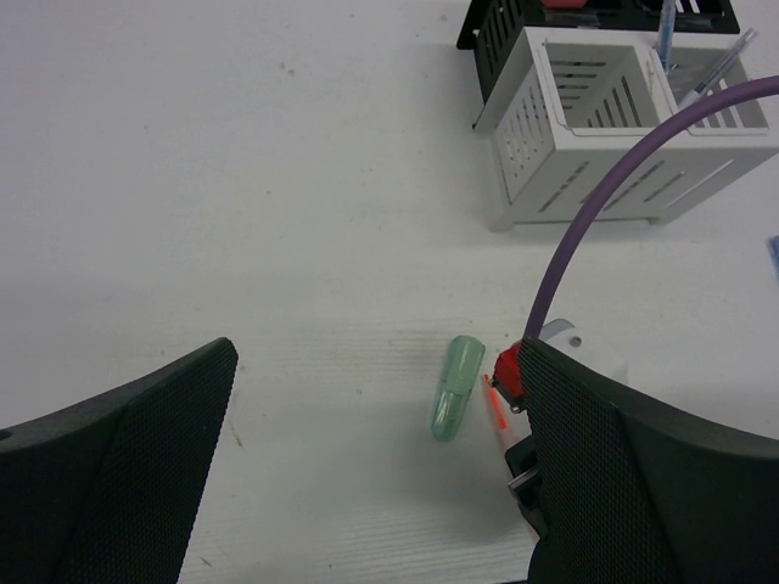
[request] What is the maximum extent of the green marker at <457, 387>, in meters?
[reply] 0.087 m
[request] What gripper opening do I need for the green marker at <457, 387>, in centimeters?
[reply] 2.8 cm
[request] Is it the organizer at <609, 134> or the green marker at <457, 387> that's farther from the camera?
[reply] the green marker
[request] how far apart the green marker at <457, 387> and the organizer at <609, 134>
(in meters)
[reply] 0.215 m
